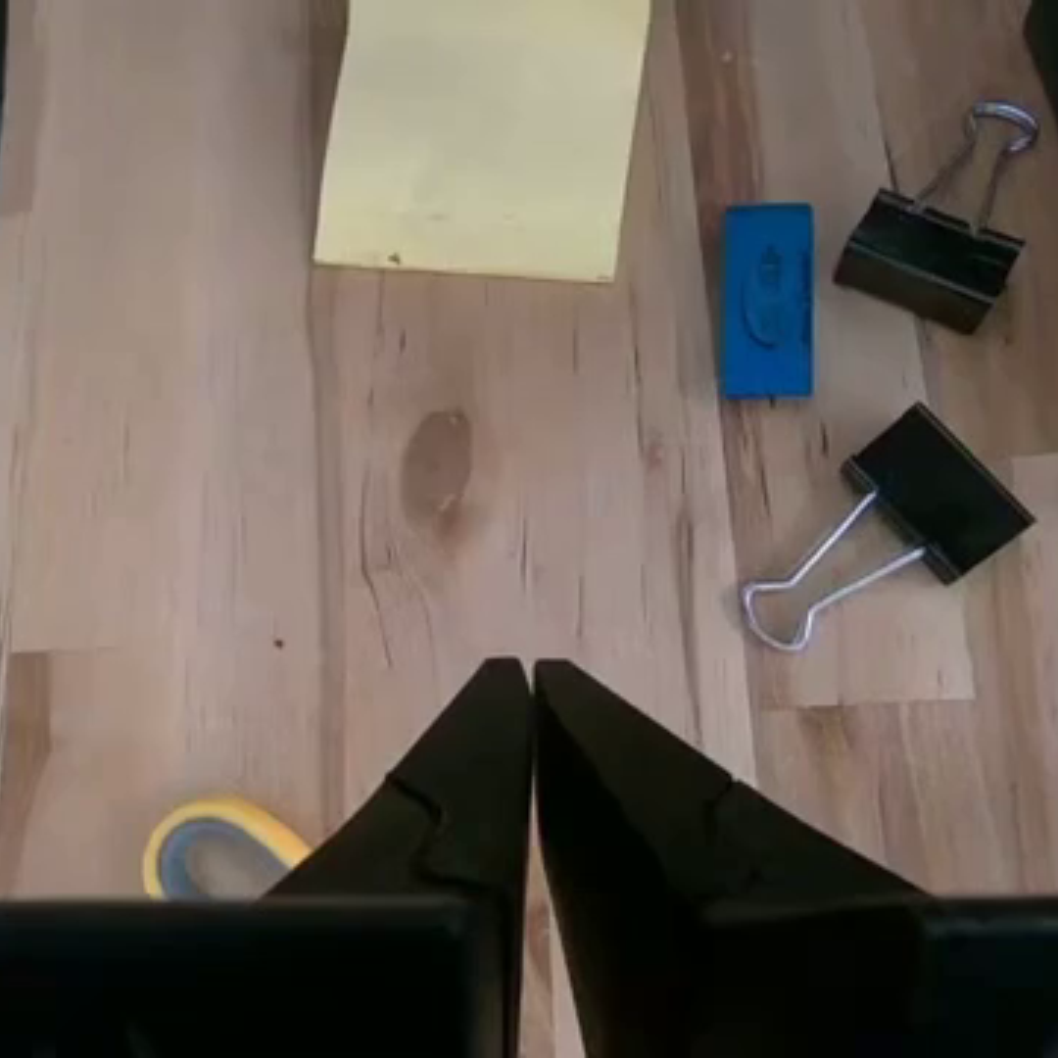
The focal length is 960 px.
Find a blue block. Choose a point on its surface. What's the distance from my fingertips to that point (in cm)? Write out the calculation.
Where the fingertips would meet: pixel (539, 695), depth ≈ 10.9 cm
Blue block: pixel (765, 295), depth ≈ 21.2 cm
Forward = object depth - fingertip depth = 21.2 - 10.9 = 10.3 cm
Right of the fingertips ≈ 6.0 cm
Down from the fingertips ≈ -7.1 cm
Distance = √(forward² + right² + down²) = √(10.3² + 6.0² + (-7.1)²) = 13.9 cm
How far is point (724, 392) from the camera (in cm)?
21.3
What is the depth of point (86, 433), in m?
0.247
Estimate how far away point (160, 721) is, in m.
0.224
